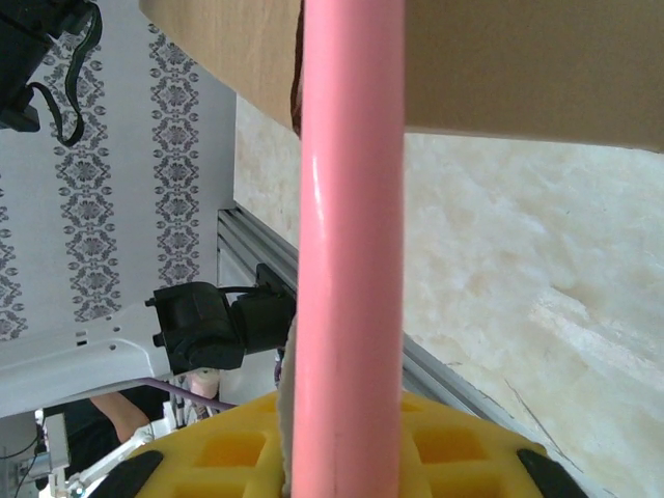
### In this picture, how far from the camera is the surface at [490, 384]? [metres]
0.248 metres

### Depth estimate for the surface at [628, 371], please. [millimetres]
182 millimetres

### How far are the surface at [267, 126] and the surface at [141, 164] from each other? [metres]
0.257 metres

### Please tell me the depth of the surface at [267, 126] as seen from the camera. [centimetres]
50.8 centimetres

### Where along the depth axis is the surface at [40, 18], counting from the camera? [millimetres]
191 millimetres

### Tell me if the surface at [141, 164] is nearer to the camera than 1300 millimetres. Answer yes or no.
Yes

